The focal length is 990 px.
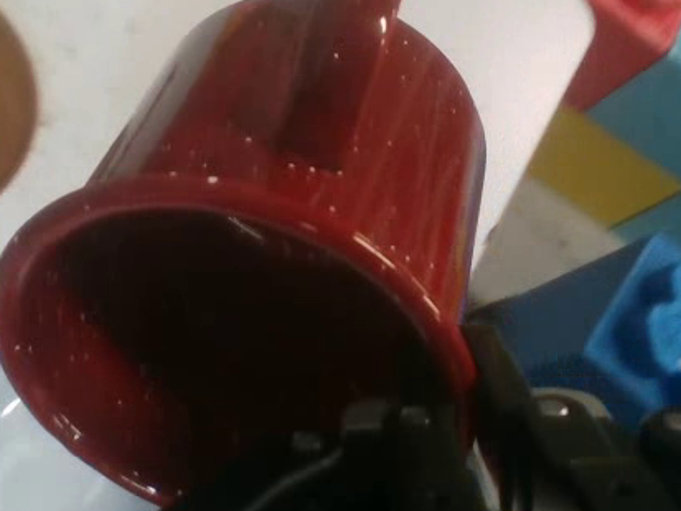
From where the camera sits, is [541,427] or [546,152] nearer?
[541,427]

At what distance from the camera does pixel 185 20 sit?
0.516 meters

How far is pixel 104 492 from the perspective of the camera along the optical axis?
416 millimetres

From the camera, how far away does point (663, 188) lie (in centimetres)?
123.1

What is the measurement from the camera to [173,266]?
227 millimetres

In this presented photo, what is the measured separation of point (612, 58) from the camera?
102.4cm

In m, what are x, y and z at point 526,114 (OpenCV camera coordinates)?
(0.106, -0.081, 0.578)

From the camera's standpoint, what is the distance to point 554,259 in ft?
4.599

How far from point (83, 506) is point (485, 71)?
1.073ft

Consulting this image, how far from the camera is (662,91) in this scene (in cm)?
105.9

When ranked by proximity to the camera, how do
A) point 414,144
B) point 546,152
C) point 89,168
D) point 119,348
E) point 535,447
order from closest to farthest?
point 535,447 < point 414,144 < point 119,348 < point 89,168 < point 546,152

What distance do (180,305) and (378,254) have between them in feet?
0.292

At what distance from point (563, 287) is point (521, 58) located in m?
0.647

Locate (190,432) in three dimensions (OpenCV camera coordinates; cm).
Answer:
(-3.3, 3.9, 22.0)

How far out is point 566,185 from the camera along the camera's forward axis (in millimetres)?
1316

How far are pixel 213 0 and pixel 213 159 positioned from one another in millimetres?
390

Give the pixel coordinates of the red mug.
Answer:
(284, 236)

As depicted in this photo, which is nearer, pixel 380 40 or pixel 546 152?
pixel 380 40
